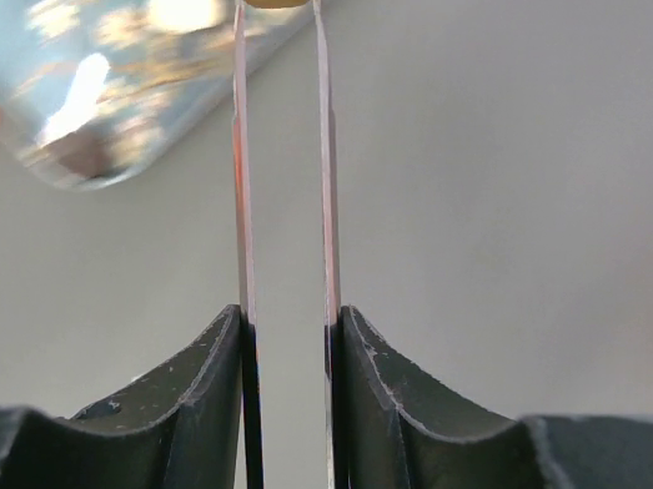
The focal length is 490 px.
Is the floral tray at (x=58, y=84) nearer than 30 in to the camera or not? Format: JSON
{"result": true}
Is pixel (x=476, y=411) nearer the camera than pixel (x=564, y=392), or is it the reverse? Format: JSON
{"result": "pixel (x=476, y=411)"}
Could you tell me how far apart pixel (x=458, y=271) and the floral tray at (x=58, y=84) really are? In inches, please. Format: JSON
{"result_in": 11.4}
How much is the distance from pixel (x=564, y=101) to pixel (x=564, y=354)? In inches, please. Format: JSON
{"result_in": 6.7}
What's the depth of pixel (x=564, y=101) in this frame? In inches, please. Format: JSON
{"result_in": 12.7}
how far away is pixel (x=564, y=354) from the camera in this shot
In inches, please. Format: JSON
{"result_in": 13.3}
